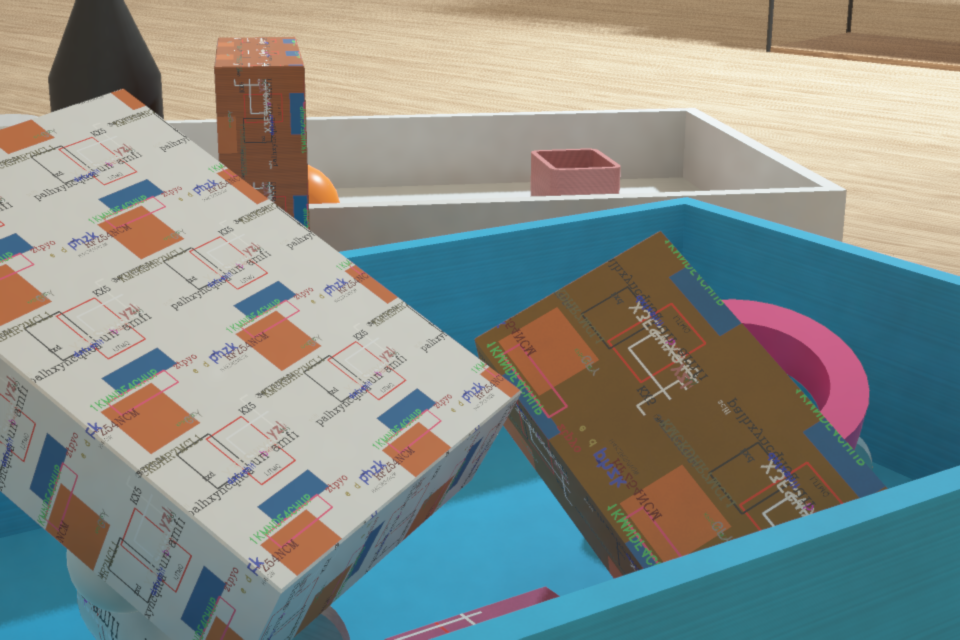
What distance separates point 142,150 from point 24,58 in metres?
1.979

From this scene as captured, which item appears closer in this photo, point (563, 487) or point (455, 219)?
point (563, 487)

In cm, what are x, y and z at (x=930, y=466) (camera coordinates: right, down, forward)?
(24.7, 8.0, 79.3)

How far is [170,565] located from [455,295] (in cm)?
39.6

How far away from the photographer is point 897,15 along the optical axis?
10.395ft

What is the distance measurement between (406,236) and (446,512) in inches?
15.71

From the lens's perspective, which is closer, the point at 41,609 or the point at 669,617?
the point at 669,617

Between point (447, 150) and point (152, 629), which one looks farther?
point (447, 150)

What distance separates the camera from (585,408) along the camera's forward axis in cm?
58.0

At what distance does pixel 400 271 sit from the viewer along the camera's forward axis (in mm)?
821

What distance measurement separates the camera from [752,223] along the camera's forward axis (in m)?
0.880

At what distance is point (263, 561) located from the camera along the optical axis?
45.6 cm

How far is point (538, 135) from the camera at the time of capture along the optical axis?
59.59 inches

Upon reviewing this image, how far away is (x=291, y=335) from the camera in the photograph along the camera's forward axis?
1.786ft

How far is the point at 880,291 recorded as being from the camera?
31.58 inches

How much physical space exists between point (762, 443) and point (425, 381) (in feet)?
0.437

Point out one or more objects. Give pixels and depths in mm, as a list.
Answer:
- box (663, 414): 575 mm

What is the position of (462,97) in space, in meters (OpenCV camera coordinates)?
(-0.025, -0.319, 2.073)
